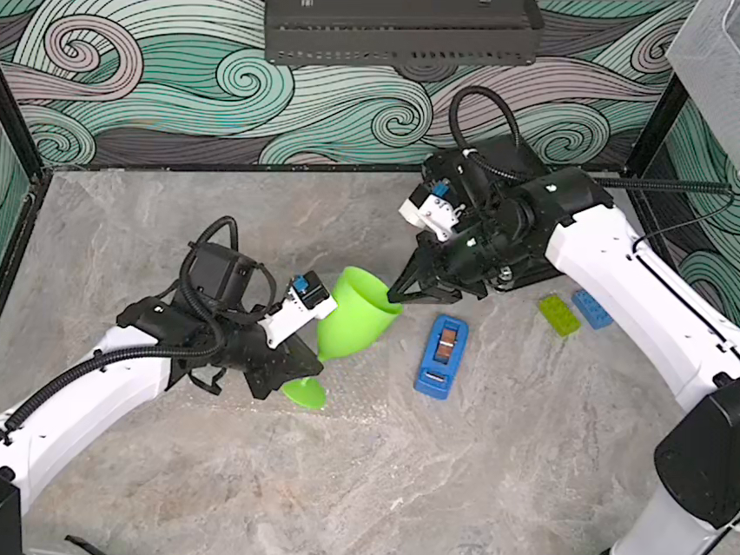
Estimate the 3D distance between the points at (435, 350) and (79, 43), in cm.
77.2
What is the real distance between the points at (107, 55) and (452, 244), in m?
0.712
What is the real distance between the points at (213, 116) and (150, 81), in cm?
13.2
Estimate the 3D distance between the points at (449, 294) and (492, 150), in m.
0.170
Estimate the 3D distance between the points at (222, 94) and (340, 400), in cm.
58.6
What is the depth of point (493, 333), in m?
1.004
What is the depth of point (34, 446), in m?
0.456
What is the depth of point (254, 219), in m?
1.159
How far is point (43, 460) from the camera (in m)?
0.458
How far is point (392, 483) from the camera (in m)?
0.855
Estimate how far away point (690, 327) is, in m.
0.485
